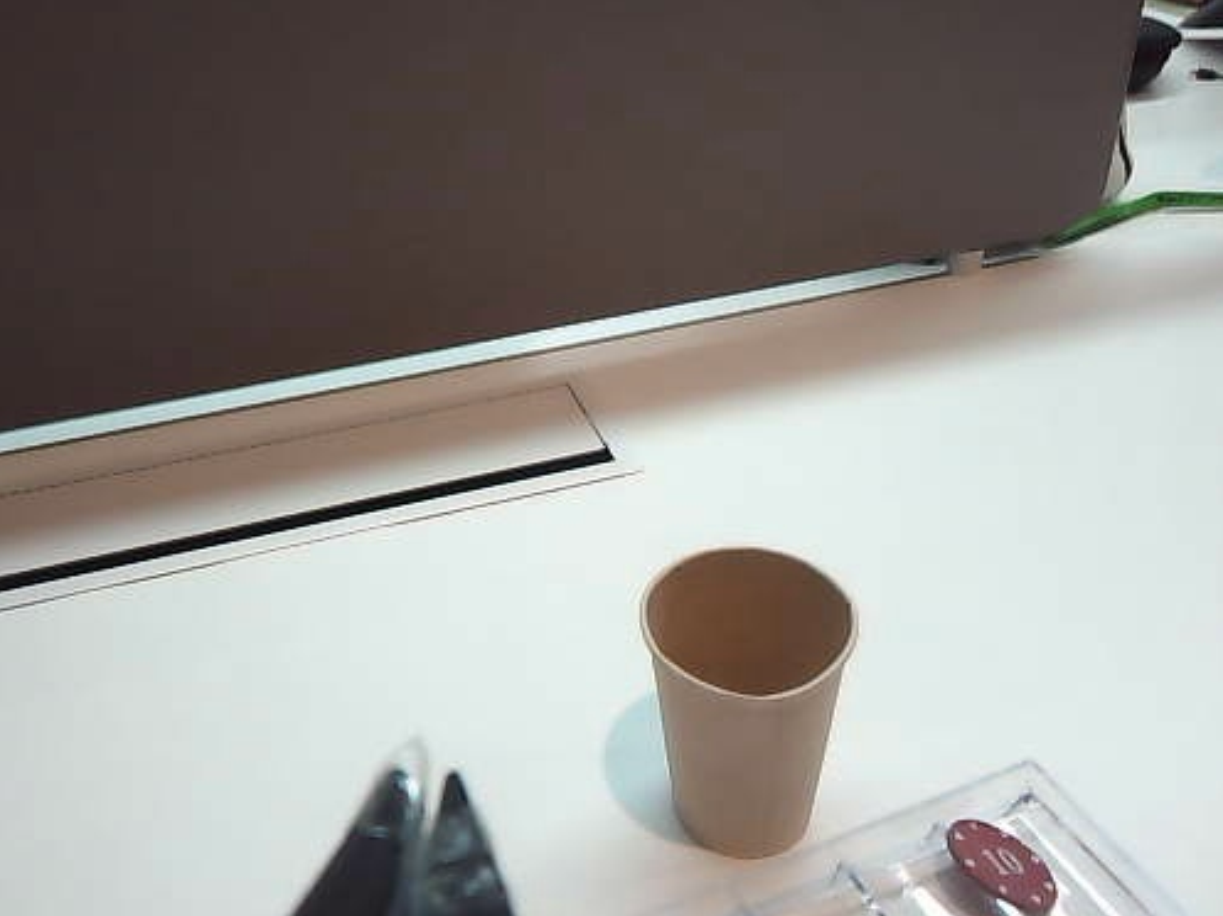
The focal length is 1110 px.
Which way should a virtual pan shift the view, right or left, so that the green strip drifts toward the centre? Right
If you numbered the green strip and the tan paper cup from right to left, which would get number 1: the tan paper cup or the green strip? The green strip
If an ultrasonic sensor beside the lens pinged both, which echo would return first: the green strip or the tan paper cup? The tan paper cup
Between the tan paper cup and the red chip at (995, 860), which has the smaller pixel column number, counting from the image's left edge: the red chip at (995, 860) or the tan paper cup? The tan paper cup
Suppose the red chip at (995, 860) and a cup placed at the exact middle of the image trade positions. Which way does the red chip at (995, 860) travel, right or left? Left
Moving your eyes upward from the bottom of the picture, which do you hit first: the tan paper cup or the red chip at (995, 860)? The red chip
